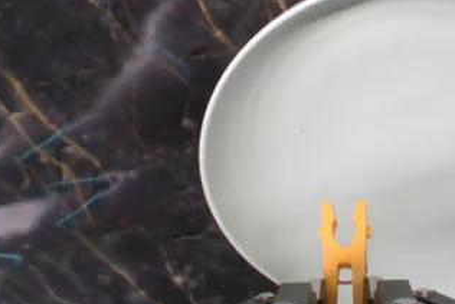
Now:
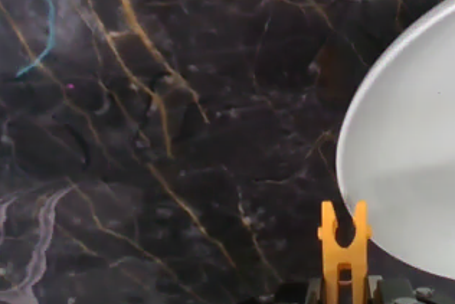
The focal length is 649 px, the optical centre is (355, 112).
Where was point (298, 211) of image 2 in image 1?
[221, 264]
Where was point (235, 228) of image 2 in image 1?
[170, 288]
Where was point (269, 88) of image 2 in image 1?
[156, 147]
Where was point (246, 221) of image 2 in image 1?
[178, 280]
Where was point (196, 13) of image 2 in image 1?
[75, 88]
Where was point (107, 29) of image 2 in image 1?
[9, 111]
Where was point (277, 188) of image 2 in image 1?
[193, 243]
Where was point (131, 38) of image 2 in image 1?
[30, 116]
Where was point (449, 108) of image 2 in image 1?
[316, 146]
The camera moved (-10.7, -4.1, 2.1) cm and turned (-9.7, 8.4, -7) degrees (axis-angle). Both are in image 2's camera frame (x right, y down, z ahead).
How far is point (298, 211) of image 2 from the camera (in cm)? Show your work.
Match in image 1: (221, 264)
Lens distortion: small
With the camera's turn undone = (221, 264) rotated by (9.7, -8.4, 7) degrees = (111, 132)
Shift in x = 111 - 298 = -187 px
Pixels from centre = 111 - 355 = -244 px
Depth = (focal length * move right - pixels from centre * move ahead) / shift = (649 * (-10.7) - (-244) * 2.1) / (-187) = (-6944.3 - (-512.4)) / (-187) = -6431.9 / (-187) = 34.4 cm
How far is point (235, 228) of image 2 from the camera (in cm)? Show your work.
Match in image 1: (170, 288)
Lens distortion: small
With the camera's turn undone = (170, 288) rotated by (9.7, -8.4, 7) degrees = (55, 151)
Shift in x = 55 - 235 = -180 px
Pixels from centre = 55 - 355 = -300 px
Depth = (focal length * move right - pixels from centre * move ahead) / shift = (649 * (-10.7) - (-300) * 2.1) / (-180) = (-6944.3 - (-630)) / (-180) = -6314.3 / (-180) = 35.1 cm
